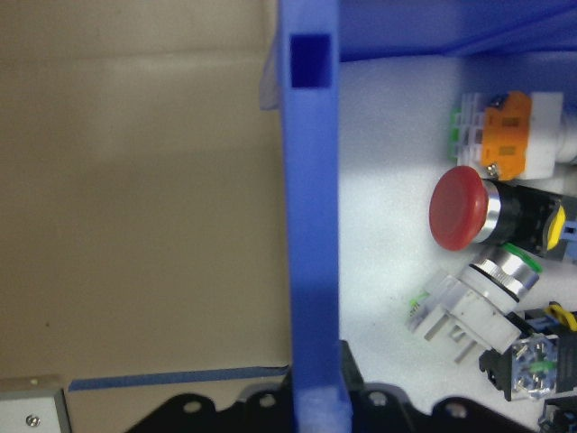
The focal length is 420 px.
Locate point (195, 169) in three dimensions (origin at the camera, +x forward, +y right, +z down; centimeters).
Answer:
(30.4, -7.1, -3.4)

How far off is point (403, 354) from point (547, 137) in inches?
5.12

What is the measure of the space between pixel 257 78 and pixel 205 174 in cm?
7.8

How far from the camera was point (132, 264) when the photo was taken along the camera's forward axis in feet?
1.04

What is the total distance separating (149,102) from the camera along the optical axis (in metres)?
0.29

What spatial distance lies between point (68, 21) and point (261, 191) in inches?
6.84

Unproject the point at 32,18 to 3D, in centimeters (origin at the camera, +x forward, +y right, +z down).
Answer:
(28.0, -17.5, -13.3)

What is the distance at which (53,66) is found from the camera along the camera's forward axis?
0.938 feet

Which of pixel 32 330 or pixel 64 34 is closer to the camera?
pixel 64 34

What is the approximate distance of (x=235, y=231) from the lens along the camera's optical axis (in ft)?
1.03

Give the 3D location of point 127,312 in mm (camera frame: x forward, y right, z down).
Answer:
(324, -128, 75)

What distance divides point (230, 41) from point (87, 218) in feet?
0.54

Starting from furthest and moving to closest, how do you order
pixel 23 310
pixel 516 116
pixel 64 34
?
1. pixel 23 310
2. pixel 64 34
3. pixel 516 116

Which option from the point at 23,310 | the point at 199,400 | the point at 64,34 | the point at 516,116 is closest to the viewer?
the point at 199,400

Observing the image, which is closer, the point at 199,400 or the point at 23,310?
the point at 199,400

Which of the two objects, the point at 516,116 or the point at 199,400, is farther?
the point at 516,116

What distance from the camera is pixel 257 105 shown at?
29.7 cm

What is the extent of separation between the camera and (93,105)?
0.957 ft

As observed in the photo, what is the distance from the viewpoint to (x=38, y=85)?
28.8 centimetres

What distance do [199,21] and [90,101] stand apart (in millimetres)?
94

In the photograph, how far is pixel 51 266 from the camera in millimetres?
313

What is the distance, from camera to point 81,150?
11.70 inches

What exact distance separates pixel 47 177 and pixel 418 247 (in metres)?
0.26
